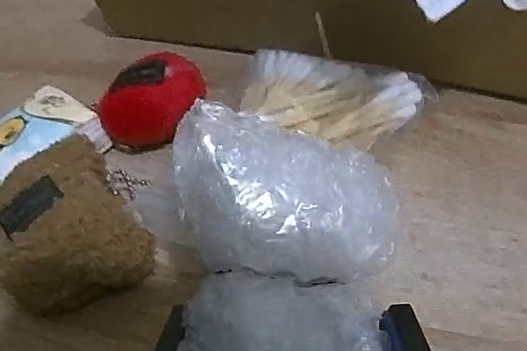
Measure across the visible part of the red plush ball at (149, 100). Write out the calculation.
Physical span ≈ 4.6 cm
Edges: (117, 143), (182, 57)
Apparent span = √((182 - 117)² + (143 - 57)²) = 108 px
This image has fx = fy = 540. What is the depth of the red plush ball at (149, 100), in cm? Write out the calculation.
Depth = focal length × physical span / apparent span = 540 × 4.6 / 108 = 23.0 cm
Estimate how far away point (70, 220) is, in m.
0.161
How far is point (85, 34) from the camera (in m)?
0.322
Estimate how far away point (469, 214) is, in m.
0.172
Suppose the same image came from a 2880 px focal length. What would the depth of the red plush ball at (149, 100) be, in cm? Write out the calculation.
Depth = focal length × physical span / apparent span = 2880 × 4.6 / 108 = 122.7 cm
